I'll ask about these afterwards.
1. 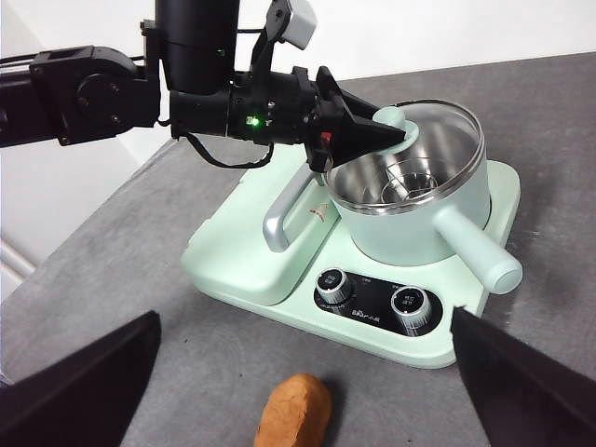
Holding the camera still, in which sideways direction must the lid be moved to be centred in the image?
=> left
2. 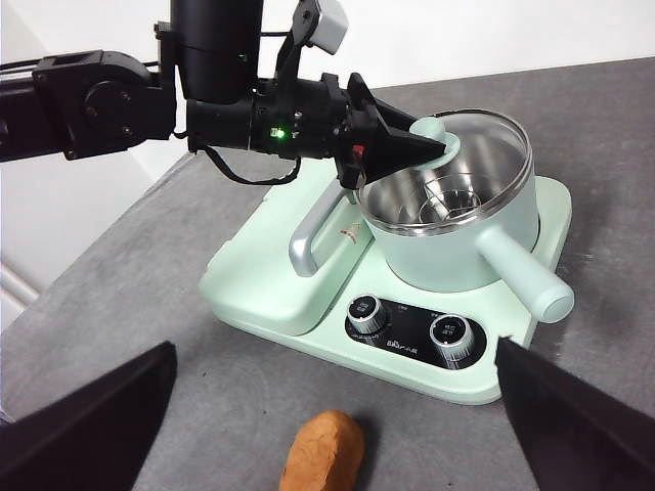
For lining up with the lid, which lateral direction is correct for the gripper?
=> right
